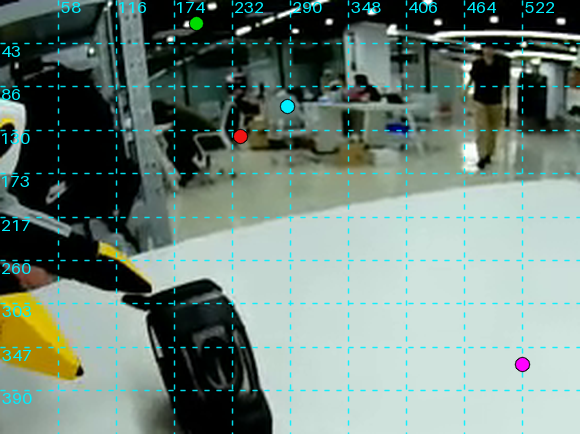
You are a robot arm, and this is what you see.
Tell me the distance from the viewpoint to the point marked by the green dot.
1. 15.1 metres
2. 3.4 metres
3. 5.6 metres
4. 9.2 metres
3.
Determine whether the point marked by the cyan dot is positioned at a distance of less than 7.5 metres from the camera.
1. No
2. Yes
2.
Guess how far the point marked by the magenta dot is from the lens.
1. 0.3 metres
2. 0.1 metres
1.
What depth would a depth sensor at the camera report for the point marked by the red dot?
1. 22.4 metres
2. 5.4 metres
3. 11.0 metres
2.
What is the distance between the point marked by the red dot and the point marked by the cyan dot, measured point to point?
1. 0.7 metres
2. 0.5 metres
1.
